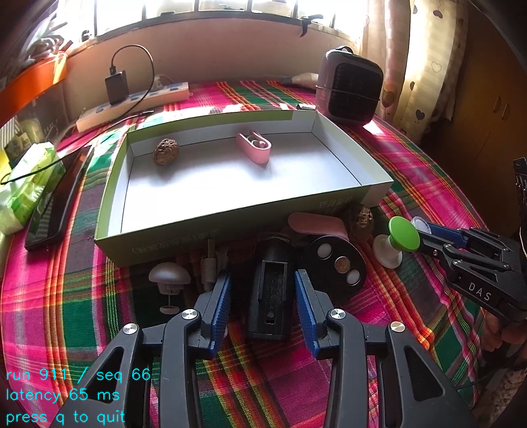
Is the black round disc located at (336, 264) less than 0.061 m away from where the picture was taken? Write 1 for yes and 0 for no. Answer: 0
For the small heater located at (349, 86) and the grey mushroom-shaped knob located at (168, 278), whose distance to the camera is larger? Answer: My answer is the small heater.
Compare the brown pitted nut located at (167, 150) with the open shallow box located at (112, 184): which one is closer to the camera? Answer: I'd say the open shallow box.
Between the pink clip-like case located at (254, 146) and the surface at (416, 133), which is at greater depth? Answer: The surface at (416, 133).
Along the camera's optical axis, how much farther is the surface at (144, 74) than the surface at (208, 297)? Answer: The surface at (144, 74) is farther by 0.260 m.
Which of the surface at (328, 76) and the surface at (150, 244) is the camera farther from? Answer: I'd go with the surface at (328, 76).
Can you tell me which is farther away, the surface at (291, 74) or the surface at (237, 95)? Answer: The surface at (291, 74) is further.
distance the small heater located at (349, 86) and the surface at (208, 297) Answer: Approximately 0.339 m.
